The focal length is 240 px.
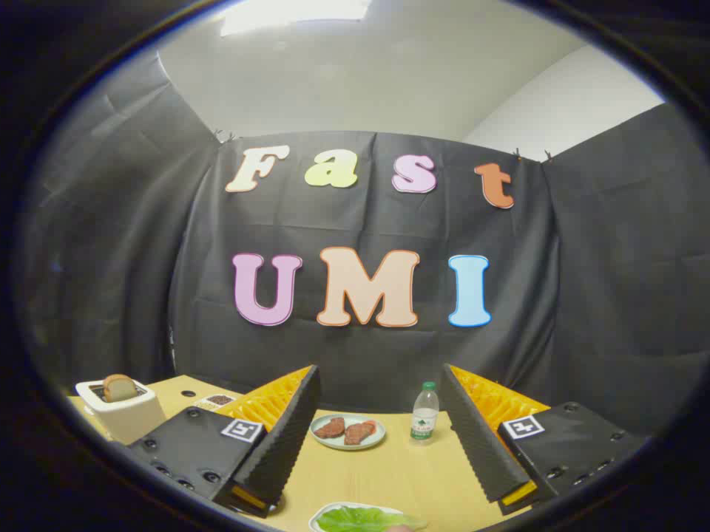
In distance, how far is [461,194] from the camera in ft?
2.84

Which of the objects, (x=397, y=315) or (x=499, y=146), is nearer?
(x=397, y=315)

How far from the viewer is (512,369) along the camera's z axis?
68.6 cm

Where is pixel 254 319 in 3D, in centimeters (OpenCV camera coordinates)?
(-38.4, 22.5, 84.6)

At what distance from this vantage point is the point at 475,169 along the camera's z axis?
0.89 meters

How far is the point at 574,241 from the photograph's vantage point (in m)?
0.68

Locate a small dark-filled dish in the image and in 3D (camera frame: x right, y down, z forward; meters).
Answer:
(217, 400), at (-0.462, 0.477, 0.564)

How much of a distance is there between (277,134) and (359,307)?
106.0 cm

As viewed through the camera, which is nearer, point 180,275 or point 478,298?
point 478,298

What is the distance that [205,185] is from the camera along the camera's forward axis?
1.00m

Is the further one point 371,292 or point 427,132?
point 427,132

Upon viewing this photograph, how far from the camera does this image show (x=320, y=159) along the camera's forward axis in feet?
3.14

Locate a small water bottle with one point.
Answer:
(424, 414)

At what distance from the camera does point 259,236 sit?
2.976ft

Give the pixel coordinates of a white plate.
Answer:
(313,522)

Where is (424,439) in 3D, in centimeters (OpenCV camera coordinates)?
(15.2, 48.4, 42.6)

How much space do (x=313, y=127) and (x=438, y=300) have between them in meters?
2.01

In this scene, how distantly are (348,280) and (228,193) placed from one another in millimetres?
729

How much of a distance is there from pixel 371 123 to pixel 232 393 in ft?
7.75

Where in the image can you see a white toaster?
(120, 414)

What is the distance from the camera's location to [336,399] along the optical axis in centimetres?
76.9

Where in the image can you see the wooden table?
(394,473)
